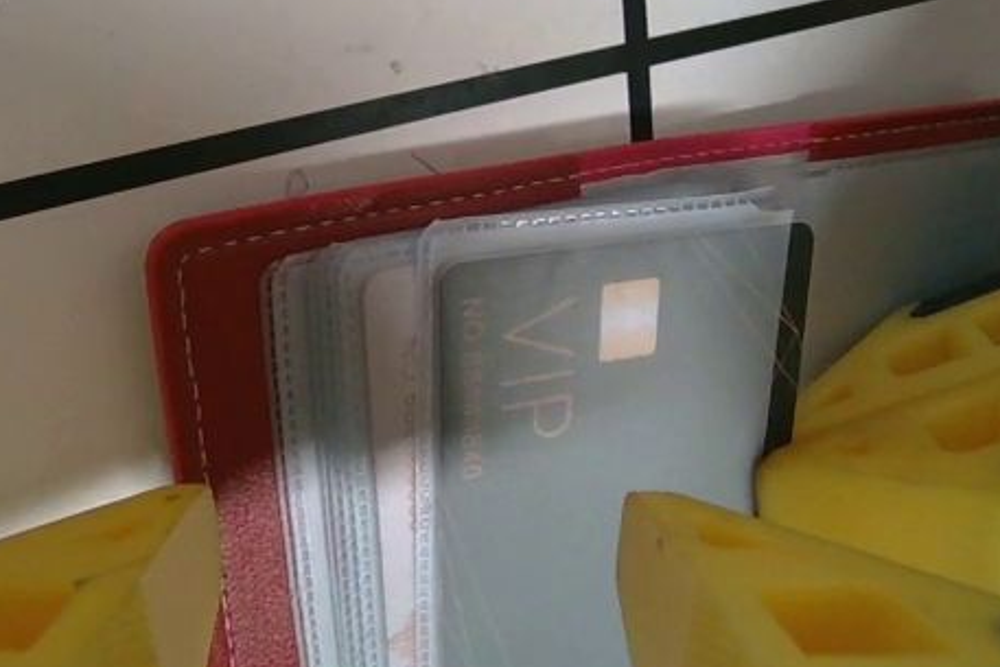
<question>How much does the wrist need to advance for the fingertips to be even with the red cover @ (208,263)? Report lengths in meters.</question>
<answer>0.017 meters</answer>
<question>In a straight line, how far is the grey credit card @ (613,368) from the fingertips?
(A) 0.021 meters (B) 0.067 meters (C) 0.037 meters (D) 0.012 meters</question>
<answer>C</answer>
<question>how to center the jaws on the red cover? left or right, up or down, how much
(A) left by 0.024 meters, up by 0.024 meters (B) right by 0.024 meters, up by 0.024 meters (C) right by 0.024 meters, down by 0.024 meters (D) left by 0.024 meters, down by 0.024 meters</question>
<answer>A</answer>
